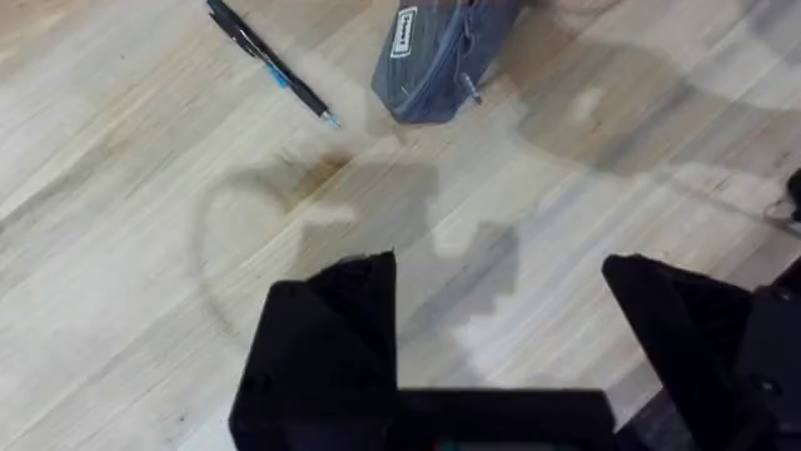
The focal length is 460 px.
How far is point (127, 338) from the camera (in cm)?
37.1
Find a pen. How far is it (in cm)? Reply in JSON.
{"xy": [272, 62], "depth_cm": 37.2}
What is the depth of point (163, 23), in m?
0.368
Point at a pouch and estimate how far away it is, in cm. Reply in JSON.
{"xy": [437, 57], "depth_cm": 31.5}
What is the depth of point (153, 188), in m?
0.371
